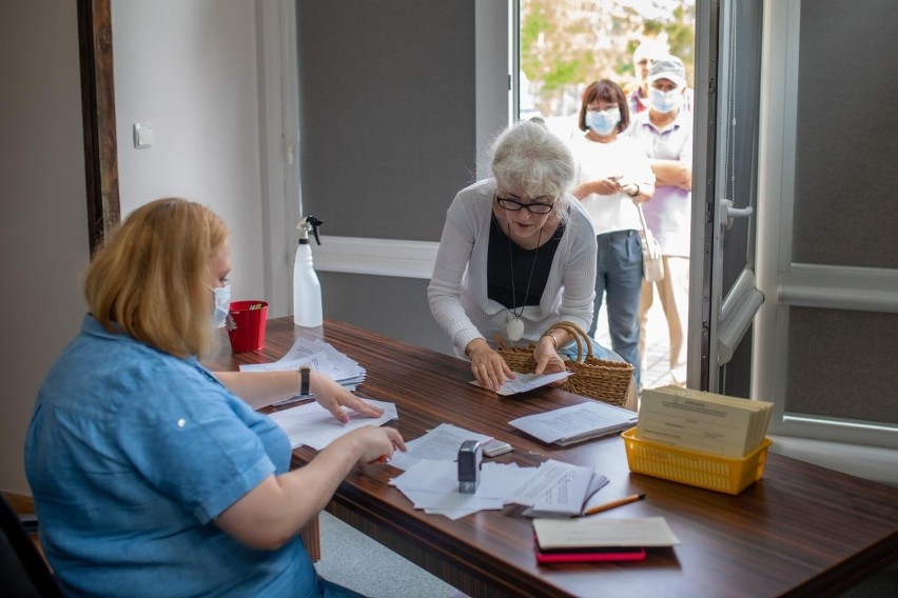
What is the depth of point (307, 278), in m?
2.764
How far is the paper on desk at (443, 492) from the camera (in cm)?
166.5
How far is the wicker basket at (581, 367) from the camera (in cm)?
230.7
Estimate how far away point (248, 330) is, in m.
2.537
